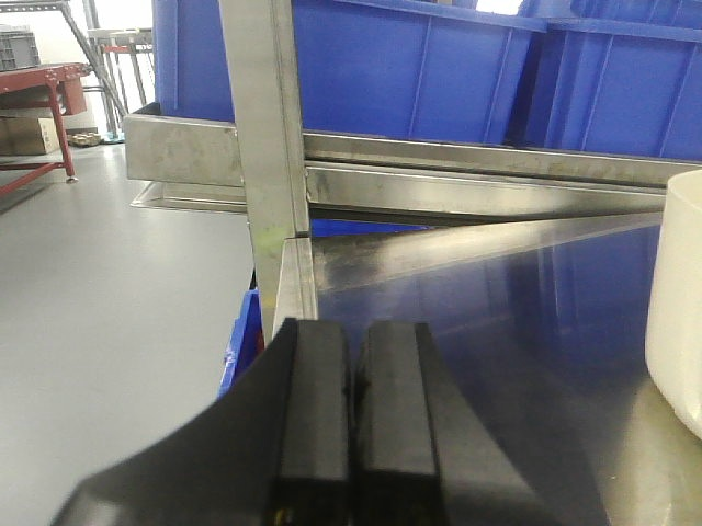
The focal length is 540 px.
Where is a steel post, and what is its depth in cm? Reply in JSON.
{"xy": [264, 133], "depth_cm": 52.5}
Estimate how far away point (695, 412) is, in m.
0.27
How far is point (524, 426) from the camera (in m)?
0.29
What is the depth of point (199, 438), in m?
0.07
